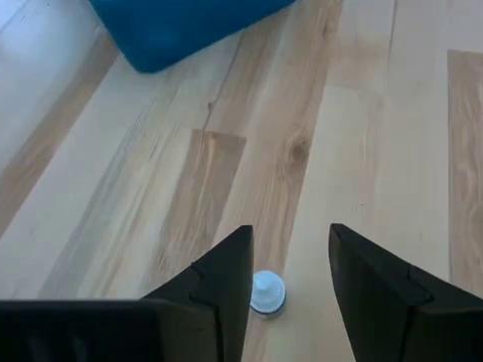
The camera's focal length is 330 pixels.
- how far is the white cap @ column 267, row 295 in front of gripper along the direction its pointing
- 0.028m
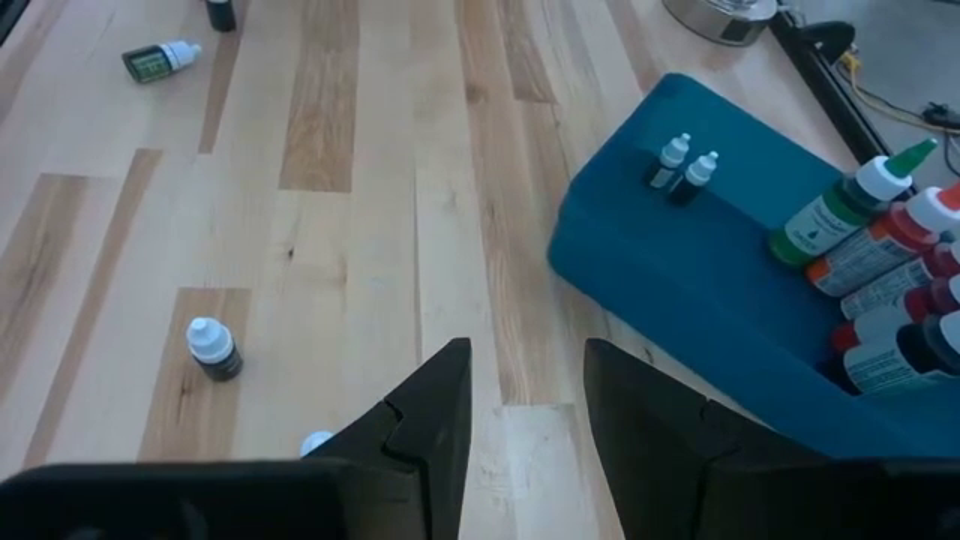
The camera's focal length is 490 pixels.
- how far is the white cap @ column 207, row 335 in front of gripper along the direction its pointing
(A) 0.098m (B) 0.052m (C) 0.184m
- (A)
